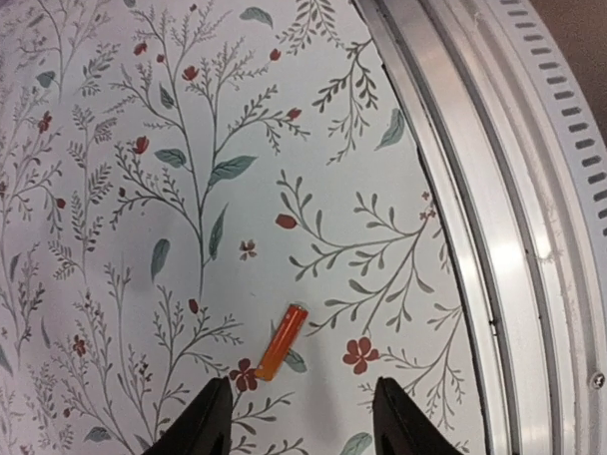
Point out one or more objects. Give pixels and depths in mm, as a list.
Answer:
- orange battery [283, 342]: 165 mm

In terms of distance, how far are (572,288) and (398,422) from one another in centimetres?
15.3

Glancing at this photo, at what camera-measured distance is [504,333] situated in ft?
0.507

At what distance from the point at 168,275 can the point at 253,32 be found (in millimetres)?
162

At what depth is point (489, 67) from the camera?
0.557ft

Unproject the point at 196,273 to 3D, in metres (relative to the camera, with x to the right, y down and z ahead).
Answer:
(-0.060, 0.026, 0.183)

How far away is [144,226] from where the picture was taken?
191mm

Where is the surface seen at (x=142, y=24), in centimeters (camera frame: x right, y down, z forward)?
(-12.5, -15.7, 21.2)

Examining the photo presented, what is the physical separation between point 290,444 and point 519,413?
0.132 m

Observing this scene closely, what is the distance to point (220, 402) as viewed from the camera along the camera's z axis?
3.19 inches

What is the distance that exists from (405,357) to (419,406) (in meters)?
0.030

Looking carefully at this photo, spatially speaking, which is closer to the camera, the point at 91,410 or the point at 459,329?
the point at 459,329

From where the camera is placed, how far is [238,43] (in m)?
0.196

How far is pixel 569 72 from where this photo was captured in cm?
16.1

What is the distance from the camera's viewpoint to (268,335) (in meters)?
0.174

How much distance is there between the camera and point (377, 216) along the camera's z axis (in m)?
0.172
